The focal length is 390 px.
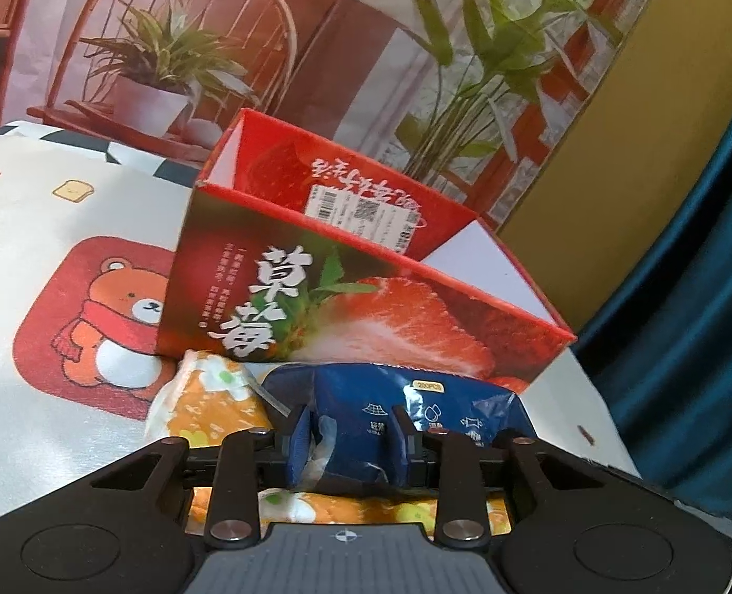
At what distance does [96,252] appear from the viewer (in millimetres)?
271

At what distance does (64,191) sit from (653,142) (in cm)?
97.7

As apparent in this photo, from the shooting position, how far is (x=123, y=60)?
46.0cm

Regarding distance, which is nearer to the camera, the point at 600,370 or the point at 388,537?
the point at 388,537

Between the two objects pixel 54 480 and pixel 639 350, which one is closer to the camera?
pixel 54 480

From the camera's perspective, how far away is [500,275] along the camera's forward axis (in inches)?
15.11

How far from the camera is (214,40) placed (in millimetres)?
482

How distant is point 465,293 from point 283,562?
8.12 inches

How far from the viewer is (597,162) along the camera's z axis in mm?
660

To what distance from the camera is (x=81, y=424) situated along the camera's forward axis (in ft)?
0.552

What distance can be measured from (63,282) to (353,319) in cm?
21.9

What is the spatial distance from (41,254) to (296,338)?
22.3cm

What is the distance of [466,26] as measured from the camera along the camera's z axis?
0.523m

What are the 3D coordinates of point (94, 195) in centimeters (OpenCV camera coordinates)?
(-27.6, -10.9, 32.4)

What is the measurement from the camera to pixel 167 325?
219mm

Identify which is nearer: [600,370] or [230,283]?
[230,283]

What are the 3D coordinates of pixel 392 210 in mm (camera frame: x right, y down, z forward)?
(30, -97, 432)

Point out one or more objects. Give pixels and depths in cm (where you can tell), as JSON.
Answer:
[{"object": "orange floral packet", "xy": [212, 407]}, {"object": "open strawberry carton", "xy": [355, 308], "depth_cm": 23.2}, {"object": "blue plastic pack", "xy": [357, 397]}, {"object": "printed tablecloth", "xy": [11, 260], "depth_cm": 21.0}]
